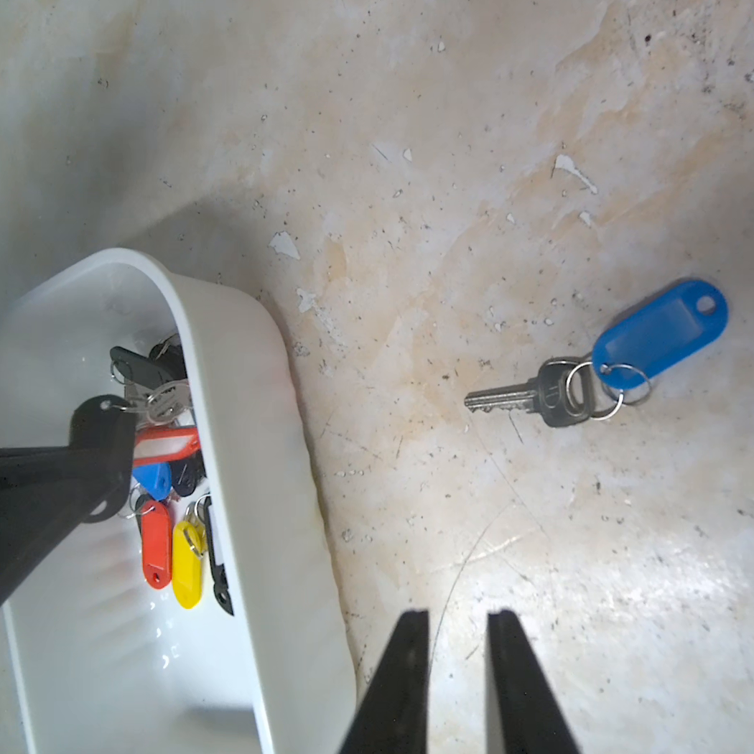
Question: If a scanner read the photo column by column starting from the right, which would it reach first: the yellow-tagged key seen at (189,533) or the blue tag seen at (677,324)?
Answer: the blue tag

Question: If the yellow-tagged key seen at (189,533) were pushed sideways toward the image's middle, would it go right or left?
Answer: right

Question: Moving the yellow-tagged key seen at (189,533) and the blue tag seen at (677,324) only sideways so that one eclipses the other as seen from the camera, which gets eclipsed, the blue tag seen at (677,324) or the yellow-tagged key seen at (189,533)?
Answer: the yellow-tagged key

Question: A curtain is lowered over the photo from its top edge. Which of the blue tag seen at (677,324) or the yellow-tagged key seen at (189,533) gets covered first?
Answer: the blue tag

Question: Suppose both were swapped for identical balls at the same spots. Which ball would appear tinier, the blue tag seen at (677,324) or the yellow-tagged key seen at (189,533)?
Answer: the yellow-tagged key

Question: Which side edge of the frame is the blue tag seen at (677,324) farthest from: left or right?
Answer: left

